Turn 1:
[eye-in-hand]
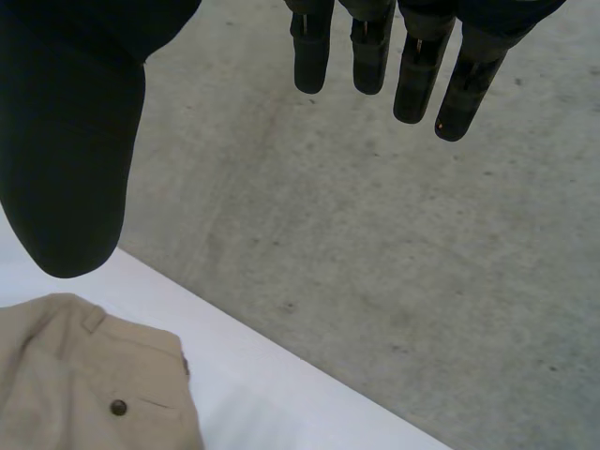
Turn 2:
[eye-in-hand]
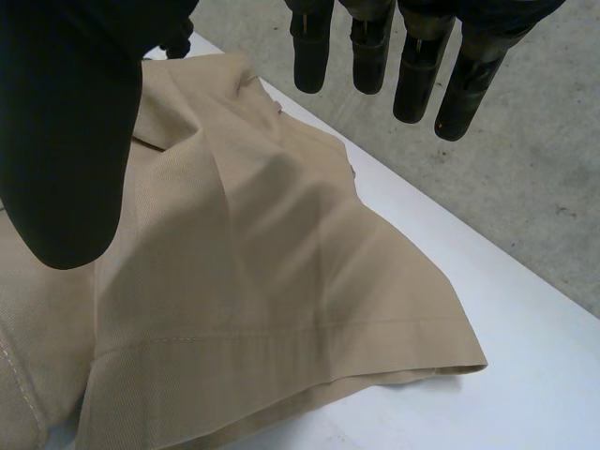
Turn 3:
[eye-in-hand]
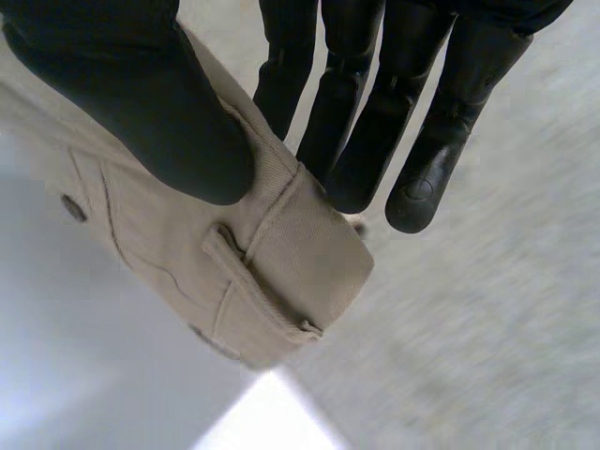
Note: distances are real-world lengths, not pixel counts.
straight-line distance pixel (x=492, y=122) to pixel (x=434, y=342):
318 mm
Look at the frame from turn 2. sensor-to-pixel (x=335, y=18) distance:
686 mm
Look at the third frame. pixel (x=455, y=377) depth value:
510 mm
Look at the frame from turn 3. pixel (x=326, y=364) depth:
562 mm
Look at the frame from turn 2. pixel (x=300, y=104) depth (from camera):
759 mm
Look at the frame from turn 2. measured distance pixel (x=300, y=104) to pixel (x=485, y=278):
474 mm
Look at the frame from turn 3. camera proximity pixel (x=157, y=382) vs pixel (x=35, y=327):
Pixel (x=35, y=327)
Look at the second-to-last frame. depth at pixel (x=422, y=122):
655 mm
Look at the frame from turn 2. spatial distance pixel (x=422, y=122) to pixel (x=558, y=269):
333 mm
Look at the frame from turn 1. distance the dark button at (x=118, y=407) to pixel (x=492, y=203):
595 mm
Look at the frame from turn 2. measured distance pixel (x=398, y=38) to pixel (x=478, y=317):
479 mm
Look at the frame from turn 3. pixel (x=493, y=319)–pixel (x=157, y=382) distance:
433 mm
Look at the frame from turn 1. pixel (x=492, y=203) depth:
607 mm
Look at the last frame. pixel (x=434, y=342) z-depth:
520 mm
